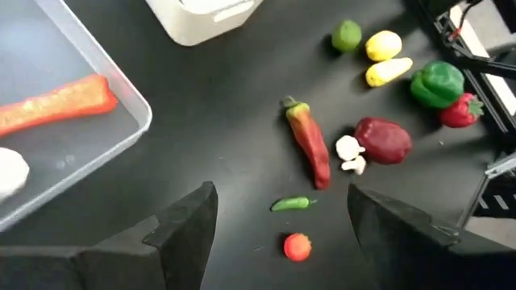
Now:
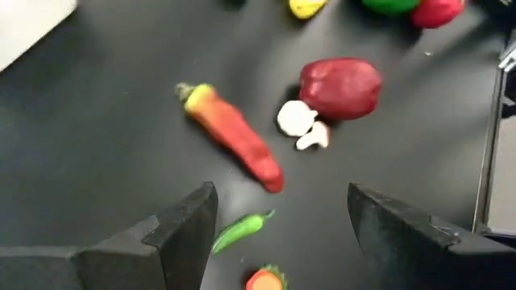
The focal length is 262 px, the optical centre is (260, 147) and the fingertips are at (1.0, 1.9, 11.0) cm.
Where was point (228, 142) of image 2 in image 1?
[309, 145]
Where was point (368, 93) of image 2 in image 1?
[402, 150]
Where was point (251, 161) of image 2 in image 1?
[317, 162]
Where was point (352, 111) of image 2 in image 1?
[387, 158]
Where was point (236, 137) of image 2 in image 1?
[315, 144]
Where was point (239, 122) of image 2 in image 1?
[319, 136]
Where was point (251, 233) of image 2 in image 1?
[299, 207]
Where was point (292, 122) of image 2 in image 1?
[344, 150]
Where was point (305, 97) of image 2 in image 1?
[359, 137]
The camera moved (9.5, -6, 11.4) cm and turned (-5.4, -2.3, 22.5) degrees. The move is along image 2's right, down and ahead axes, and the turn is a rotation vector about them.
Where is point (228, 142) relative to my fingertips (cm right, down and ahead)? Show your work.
Match in image 1: (309, 145)
Lens distortion: small
With the camera's turn undone = (309, 145) rotated by (5.4, 2.3, -22.5) degrees = (311, 100)
Parallax in x = 311 − 228 = 83 px
Pixels from centre = 311 − 260 = 51 px
Depth = (focal length × move right − pixels from centre × move ahead) / parallax = (262 × 9.5 − 51 × 11.4) / 83 = (2489 − 581.4) / 83 = 1907.6 / 83 = 23.0 cm
Right of the camera = (x − centre x) × depth / focal length = (228 − 260) × 23.0 / 262 = -2.8 cm
Down from the camera = (y − centre y) × depth / focal length = (142 − 147) × 23.0 / 262 = -0.4 cm
From the fingertips = (right, down, depth) − fingertips = (-2.8, -0.4, 23.0) − (1.0, 1.9, 11.0) = (-3.8, -2.3, 12.0) cm
Would closing now pinch that exact spot? no
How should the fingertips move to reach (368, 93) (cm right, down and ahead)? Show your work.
Match in image 1: (402, 150)
Lens distortion: small
With the camera's turn undone = (402, 150) rotated by (5.4, 2.3, -22.5) degrees = (403, 67)
Parallax in x = 403 − 368 = 35 px
Pixels from centre = 403 − 260 = 143 px
Depth = (focal length × move right − pixels from centre × move ahead) / parallax = (262 × 9.5 − 143 × 11.4) / 35 = (2489 − 1630.2) / 35 = 858.8 / 35 = 24.5 cm
Right of the camera ≈ 10.3 cm
Down from the camera ≈ -5.2 cm
From the fingertips = (right, down, depth) − fingertips = (10.3, -5.2, 24.5) − (1.0, 1.9, 11.0) = (9.3, -7.1, 13.5) cm
Would closing now pinch that exact spot? no
